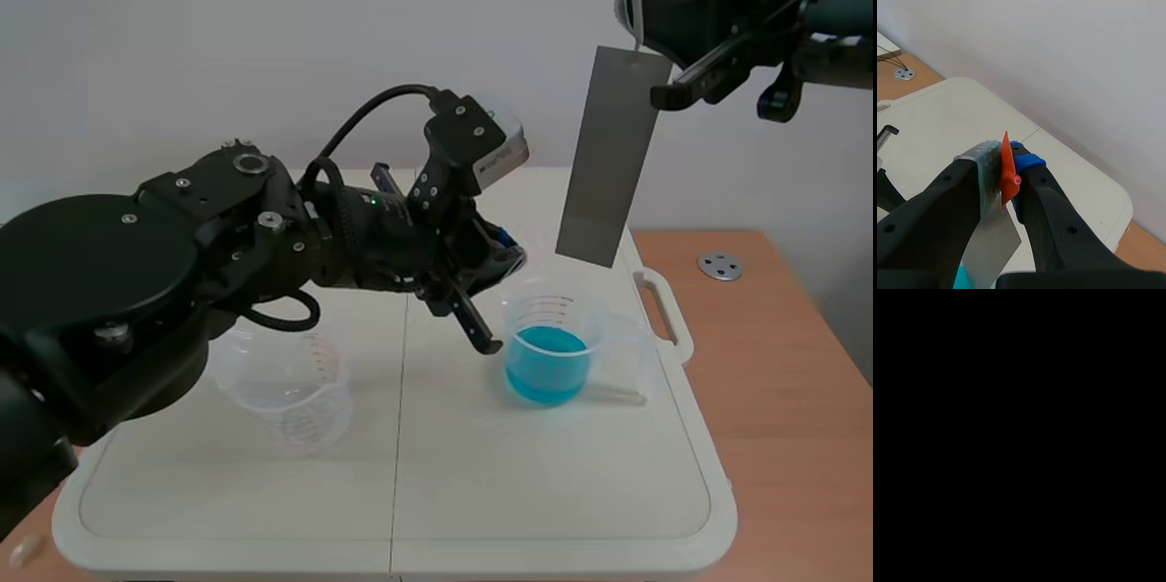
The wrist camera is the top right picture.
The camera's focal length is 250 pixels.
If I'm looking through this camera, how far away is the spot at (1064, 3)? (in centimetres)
Close to 55.0 cm.

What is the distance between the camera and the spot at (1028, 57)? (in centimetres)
Around 68.6 cm.

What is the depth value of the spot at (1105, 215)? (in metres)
Estimated at 0.477 m.

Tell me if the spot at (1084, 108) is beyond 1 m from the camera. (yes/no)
no

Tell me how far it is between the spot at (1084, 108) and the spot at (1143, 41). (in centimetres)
My estimate is 21.4 cm.

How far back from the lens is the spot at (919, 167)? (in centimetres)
Maybe 46.6 cm.

